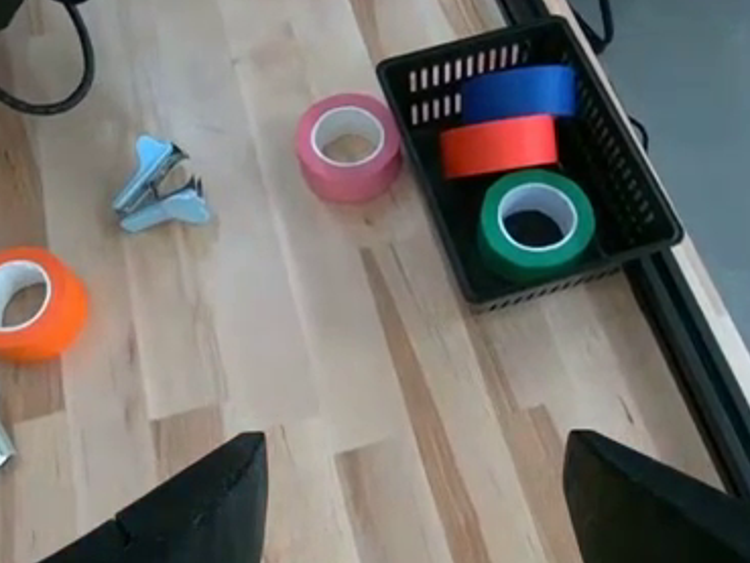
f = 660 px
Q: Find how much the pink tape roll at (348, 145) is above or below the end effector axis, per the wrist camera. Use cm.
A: 2.8cm up
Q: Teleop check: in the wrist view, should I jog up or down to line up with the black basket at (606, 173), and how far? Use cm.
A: 1.7cm up
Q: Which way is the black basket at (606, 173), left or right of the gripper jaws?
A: right
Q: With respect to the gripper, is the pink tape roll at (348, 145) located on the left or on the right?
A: left
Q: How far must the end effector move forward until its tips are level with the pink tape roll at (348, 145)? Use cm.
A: 33.1cm
